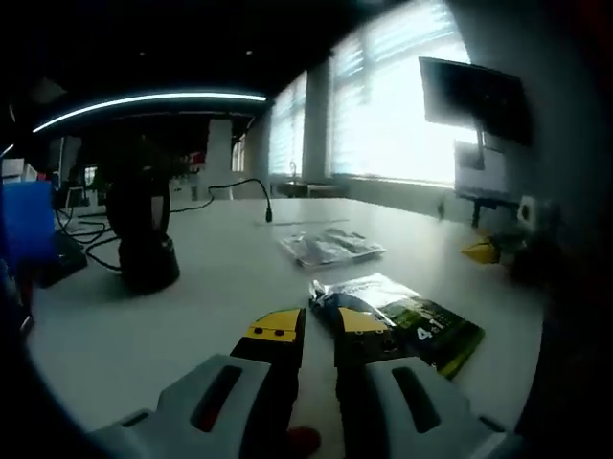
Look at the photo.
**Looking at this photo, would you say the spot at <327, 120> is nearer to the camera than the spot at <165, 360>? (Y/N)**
N

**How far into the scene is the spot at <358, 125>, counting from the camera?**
That's 185.8 cm.

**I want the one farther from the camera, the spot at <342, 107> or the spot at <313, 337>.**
I think the spot at <342, 107>.

